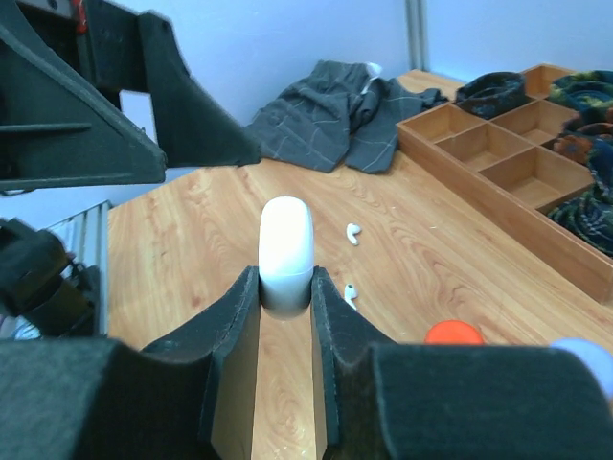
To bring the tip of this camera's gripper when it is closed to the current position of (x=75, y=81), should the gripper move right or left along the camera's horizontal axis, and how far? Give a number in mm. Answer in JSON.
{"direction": "left", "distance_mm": 81}

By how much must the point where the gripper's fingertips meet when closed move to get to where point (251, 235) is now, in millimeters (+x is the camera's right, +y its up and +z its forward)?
(-68, 8, 383)

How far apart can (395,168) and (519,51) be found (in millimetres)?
304

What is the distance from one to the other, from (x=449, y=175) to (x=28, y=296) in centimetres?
50.7

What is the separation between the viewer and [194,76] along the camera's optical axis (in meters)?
0.677

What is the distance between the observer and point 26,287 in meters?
0.388

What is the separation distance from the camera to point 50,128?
0.145 meters

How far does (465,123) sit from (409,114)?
8.9 centimetres

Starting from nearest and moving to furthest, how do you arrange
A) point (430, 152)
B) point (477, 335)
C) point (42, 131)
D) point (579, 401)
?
point (579, 401) → point (42, 131) → point (477, 335) → point (430, 152)

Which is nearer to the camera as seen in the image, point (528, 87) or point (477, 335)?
point (477, 335)

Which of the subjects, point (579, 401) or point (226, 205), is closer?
point (579, 401)

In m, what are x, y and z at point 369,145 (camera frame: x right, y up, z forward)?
(0.107, 0.134, 0.609)

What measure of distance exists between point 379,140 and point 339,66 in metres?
0.198

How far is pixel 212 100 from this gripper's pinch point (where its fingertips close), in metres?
0.139

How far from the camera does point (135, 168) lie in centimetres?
14.5

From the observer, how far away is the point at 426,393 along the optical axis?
0.102ft

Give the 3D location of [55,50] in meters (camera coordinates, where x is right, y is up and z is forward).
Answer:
(-0.132, 0.094, 0.196)

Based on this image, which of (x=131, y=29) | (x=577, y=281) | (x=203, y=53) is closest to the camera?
(x=131, y=29)

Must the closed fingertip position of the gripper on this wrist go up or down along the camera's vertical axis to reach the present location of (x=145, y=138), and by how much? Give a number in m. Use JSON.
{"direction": "up", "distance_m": 0.054}

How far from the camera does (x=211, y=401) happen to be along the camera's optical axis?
0.067 metres

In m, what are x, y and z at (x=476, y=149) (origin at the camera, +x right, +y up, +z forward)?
(0.241, 0.108, 0.516)

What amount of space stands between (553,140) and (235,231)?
0.425 m

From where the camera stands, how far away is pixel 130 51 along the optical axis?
9.02 inches

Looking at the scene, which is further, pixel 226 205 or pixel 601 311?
pixel 226 205

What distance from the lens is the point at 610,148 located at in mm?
329

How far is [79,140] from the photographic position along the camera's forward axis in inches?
5.80

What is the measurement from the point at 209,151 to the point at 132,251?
410mm
